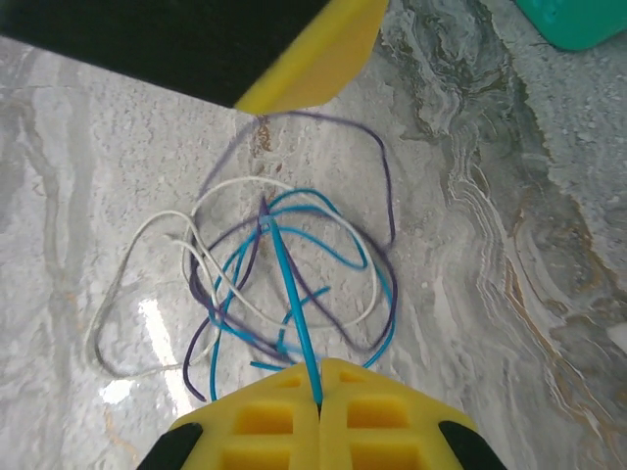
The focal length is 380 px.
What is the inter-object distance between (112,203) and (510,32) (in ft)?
0.733

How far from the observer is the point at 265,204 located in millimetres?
185

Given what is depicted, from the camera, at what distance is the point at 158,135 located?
198mm

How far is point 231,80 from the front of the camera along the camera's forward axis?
0.061 metres

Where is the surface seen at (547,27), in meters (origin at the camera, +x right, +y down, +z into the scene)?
(0.114, -0.102, 0.185)

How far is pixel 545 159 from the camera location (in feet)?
0.593

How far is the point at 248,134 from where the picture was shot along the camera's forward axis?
0.195 meters

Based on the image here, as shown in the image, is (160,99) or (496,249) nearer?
(496,249)

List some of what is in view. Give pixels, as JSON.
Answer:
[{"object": "blue cable", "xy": [292, 299]}]

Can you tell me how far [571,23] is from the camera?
17.2 centimetres

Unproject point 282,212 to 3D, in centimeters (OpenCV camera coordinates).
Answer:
(-1.5, -1.1, 18.3)

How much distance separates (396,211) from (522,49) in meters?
0.111

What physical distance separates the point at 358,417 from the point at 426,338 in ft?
0.334

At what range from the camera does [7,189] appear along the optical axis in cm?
19.7

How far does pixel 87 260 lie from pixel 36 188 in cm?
5.1

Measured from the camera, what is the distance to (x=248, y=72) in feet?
0.199

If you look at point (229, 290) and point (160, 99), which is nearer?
point (229, 290)
